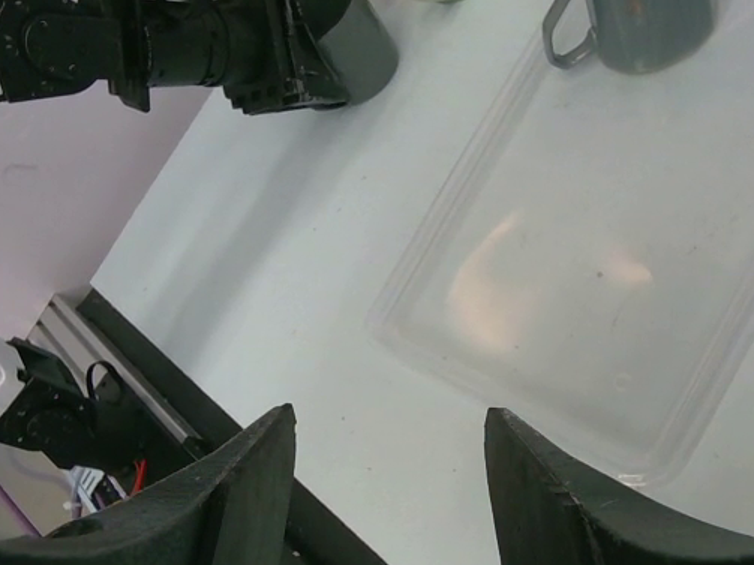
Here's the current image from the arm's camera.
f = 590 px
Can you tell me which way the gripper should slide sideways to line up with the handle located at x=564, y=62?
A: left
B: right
B
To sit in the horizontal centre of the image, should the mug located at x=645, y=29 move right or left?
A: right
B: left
B
